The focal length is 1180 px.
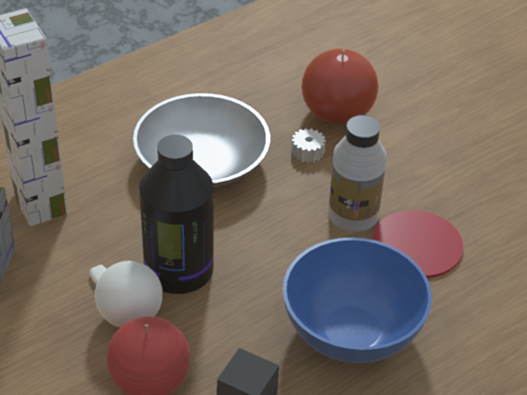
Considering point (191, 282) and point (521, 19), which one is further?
point (521, 19)

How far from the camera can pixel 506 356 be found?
40.44 inches

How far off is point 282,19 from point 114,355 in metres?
0.559

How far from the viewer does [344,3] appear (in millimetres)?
1404

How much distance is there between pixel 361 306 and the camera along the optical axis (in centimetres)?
105.8

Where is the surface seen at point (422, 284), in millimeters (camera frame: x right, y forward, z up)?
(137, 1021, -75)

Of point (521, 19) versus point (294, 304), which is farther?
point (521, 19)

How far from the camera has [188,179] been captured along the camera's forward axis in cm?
99.3

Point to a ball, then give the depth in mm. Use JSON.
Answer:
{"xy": [128, 293], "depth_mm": 998}

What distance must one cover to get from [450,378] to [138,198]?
0.352 meters

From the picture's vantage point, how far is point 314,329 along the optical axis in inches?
40.77

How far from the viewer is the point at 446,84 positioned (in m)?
1.299

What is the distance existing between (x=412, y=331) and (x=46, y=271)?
13.41 inches

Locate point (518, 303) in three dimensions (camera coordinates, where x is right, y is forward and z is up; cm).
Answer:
(23.1, 107.2, -9.6)

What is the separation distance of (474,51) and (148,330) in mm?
580

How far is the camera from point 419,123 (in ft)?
4.098

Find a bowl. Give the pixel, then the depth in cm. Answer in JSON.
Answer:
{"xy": [356, 299], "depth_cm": 106.3}

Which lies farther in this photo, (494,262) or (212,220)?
(494,262)

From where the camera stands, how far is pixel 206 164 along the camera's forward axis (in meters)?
1.187
